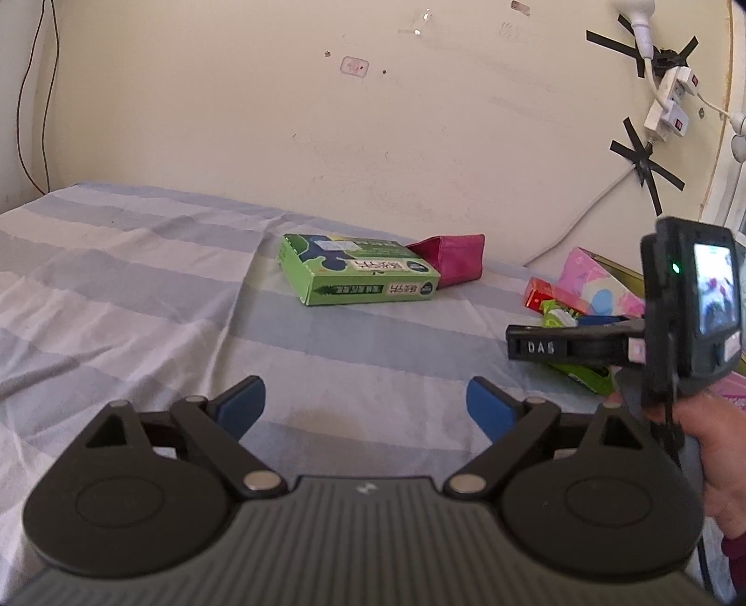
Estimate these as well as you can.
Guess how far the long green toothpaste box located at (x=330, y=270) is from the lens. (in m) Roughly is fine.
around 0.25 m
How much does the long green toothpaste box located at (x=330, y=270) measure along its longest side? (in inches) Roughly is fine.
around 5 in
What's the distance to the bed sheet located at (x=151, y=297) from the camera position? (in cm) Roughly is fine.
around 21 cm
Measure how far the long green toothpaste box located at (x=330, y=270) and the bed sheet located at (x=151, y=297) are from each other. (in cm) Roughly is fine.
around 13 cm
